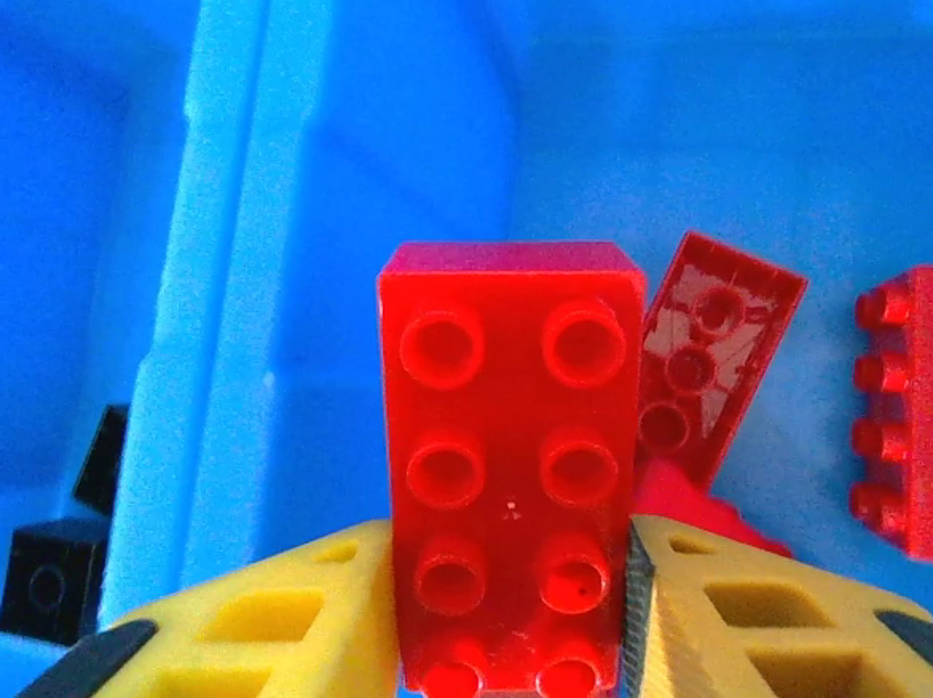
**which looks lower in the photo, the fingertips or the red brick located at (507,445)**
the fingertips

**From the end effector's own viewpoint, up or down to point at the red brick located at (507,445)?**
up

